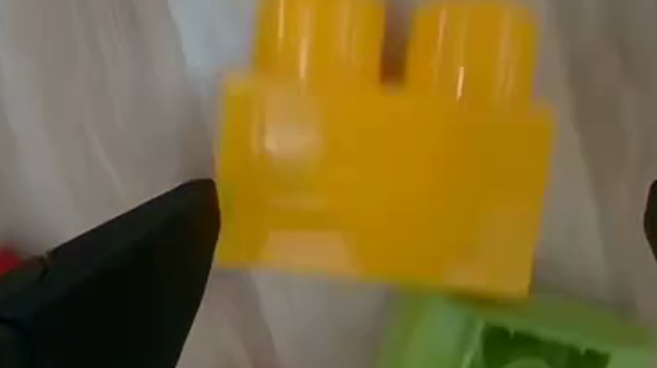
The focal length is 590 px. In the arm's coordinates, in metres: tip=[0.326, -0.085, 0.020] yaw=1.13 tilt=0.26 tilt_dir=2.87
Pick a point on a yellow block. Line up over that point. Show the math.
Yellow block: pixel (385, 165)
Spot straight below the gripper: (442, 209)
Gap right in the image ~ -0.011 m
Gap up in the image ~ 0.008 m
Image right, in the arm's axes = (cos(yaw), sin(yaw)) = (cos(1.13), sin(1.13)) = (0.427, 0.904)
Image up, in the arm's axes = (-sin(yaw), cos(yaw)) = (-0.904, 0.427)
Move = gap right * image right + gap up * image up = -0.011 * (0.427, 0.904) + 0.008 * (-0.904, 0.427) = (-0.012, -0.007) m
New position = tip + move = (0.326, -0.085) + (-0.012, -0.007) = (0.314, -0.092) m
Length of the move = sqrt((-0.012)**2 + (-0.007)**2) = 0.014 m
Lined up before the move (within 0.02 m)? 0.014 < 0.02, so yes
